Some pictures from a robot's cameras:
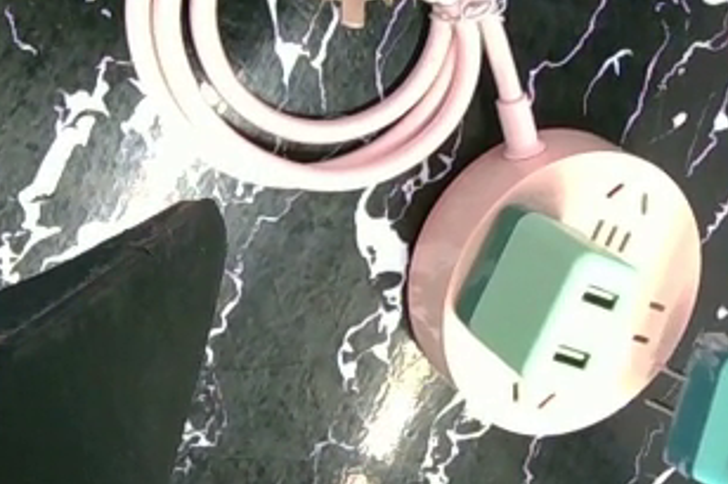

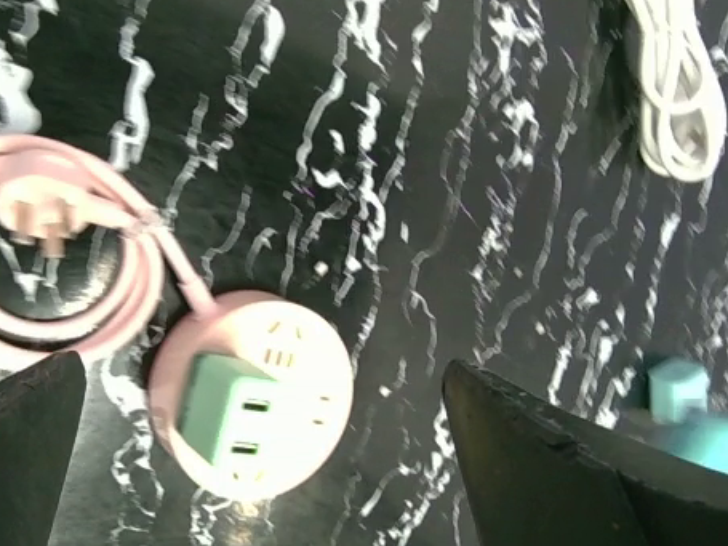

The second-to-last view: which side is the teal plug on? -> right
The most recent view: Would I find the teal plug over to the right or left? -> left
